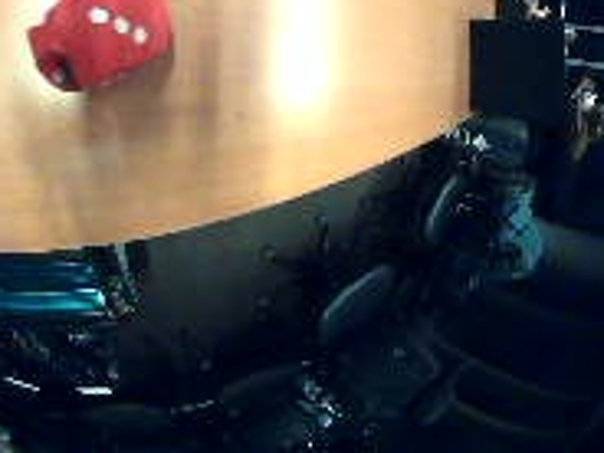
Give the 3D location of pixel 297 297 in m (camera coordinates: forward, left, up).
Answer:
(1.989, 0.031, -0.544)

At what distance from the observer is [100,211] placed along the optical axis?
0.209 meters

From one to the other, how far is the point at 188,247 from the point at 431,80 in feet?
4.020

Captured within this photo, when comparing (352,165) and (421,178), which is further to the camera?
(421,178)

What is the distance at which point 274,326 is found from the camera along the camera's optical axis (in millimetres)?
2030

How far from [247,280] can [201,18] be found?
5.036 ft

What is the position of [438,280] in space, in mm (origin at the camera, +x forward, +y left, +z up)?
(1849, -1003, -488)

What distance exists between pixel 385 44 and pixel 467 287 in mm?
1903

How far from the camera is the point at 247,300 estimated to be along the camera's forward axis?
5.512 ft

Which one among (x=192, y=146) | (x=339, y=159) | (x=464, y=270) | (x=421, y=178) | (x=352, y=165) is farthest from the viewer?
(x=421, y=178)

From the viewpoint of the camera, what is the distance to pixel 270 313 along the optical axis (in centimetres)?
190.4

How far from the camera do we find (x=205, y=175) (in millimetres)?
253

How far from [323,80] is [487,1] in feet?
3.099

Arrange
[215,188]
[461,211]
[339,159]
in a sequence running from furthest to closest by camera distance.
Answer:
[461,211], [339,159], [215,188]

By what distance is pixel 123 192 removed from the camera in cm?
21.1

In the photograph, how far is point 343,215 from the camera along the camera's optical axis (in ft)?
5.918

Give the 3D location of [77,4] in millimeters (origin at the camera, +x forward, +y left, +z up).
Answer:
(61, 131, 104)

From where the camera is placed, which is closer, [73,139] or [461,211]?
[73,139]

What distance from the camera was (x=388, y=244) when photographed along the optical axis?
2395 mm

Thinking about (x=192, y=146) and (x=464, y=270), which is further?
(x=464, y=270)

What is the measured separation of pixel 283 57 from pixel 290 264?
4.873 feet

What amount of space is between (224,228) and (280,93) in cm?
109.9

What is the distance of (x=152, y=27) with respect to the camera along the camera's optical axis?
109mm
